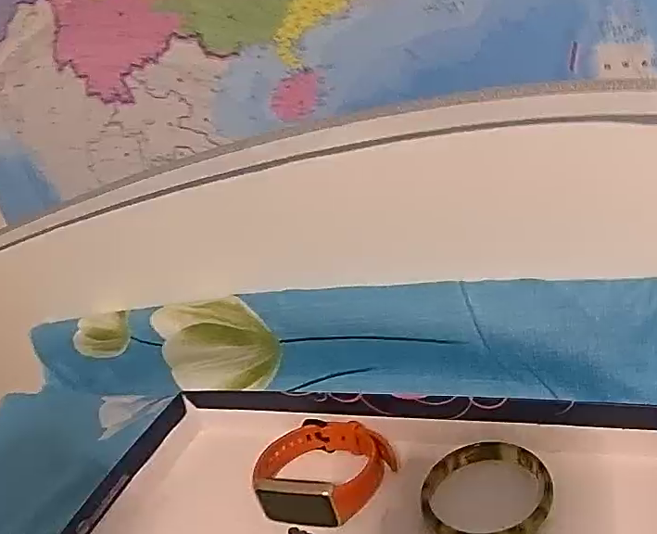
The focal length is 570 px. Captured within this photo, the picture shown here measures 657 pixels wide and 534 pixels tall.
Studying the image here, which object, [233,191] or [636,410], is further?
[233,191]

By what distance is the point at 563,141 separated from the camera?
28.3 cm

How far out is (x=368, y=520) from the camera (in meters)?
0.25

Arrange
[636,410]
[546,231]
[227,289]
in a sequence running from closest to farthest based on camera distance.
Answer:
[636,410], [546,231], [227,289]

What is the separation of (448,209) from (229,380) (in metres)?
0.22

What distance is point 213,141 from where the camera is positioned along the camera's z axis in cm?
37.6

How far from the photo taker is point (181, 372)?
462 mm

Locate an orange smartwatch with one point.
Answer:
(322, 477)

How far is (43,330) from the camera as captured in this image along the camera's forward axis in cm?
55.2

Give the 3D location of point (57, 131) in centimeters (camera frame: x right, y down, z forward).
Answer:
(-21.7, -12.5, 42.8)

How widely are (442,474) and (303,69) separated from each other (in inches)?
9.36

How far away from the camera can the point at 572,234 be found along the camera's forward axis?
0.994 ft

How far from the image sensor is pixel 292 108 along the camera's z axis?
1.120 feet

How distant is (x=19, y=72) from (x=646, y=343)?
494 millimetres

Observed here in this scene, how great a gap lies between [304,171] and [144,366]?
9.37 inches

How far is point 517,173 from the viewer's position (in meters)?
0.30

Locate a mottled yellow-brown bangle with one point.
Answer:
[486,511]

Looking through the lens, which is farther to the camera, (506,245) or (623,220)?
(506,245)

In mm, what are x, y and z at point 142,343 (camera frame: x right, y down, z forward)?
(-160, 62, 469)
